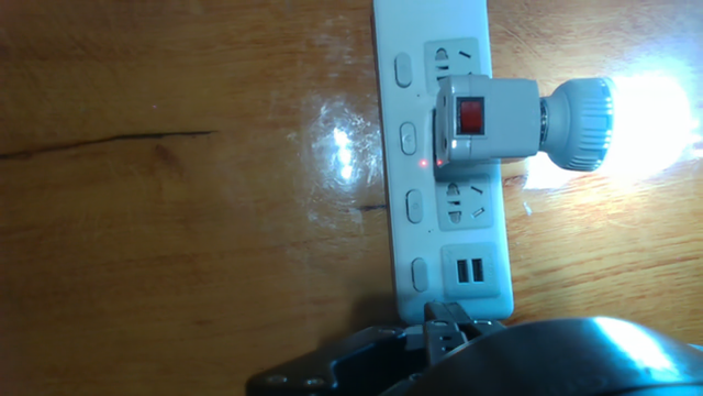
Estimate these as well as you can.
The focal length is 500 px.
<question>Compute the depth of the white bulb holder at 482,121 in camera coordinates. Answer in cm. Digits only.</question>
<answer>24.4</answer>
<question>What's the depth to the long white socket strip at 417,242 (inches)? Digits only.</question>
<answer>12.0</answer>
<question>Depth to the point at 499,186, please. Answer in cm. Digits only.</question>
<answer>30.7</answer>
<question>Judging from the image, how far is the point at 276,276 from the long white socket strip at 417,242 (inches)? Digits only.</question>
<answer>3.9</answer>
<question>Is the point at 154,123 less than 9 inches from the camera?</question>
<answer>No.</answer>
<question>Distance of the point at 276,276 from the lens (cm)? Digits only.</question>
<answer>33.4</answer>
